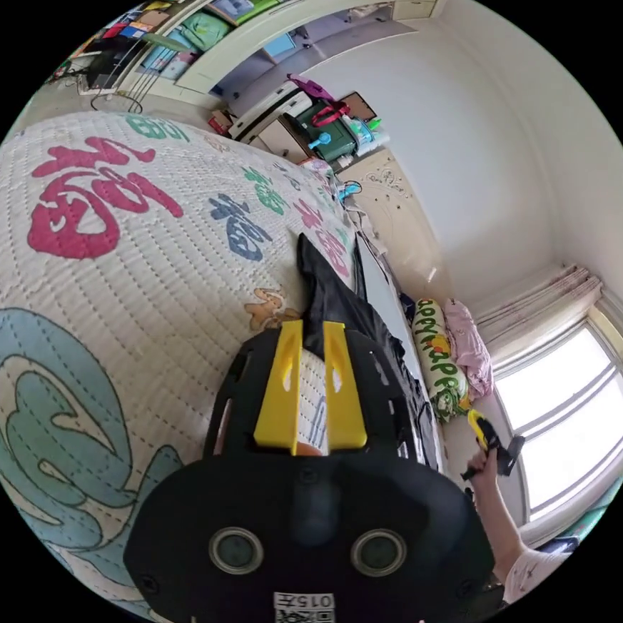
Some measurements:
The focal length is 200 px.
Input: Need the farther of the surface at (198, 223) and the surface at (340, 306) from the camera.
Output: The surface at (340, 306) is farther.
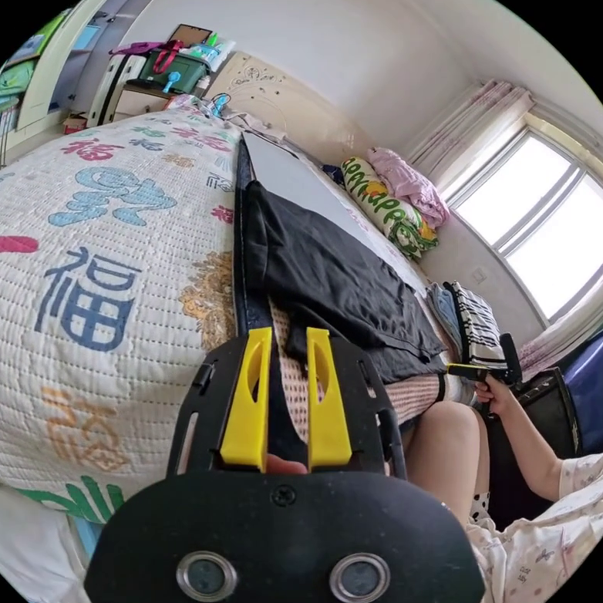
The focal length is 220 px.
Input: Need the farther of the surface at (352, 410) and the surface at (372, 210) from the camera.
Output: The surface at (372, 210) is farther.
